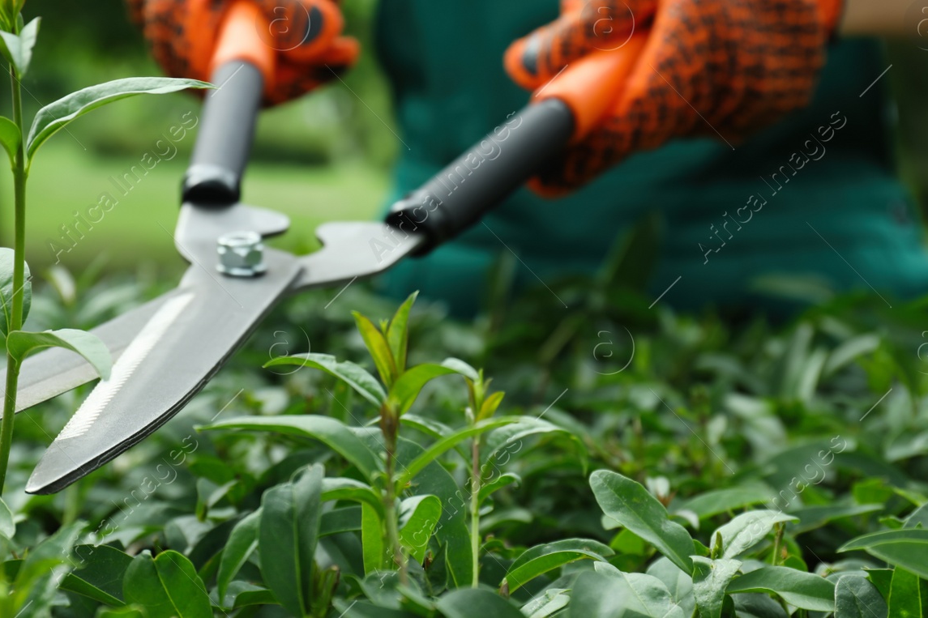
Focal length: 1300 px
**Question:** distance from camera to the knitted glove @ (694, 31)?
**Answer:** Its depth is about 797 mm.

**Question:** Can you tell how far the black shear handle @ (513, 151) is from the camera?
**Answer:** Close to 714 mm.

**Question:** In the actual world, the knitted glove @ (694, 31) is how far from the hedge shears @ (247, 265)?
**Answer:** The distance is about 329 mm.

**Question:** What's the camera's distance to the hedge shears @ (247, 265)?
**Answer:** It's roughly 630 mm from the lens.

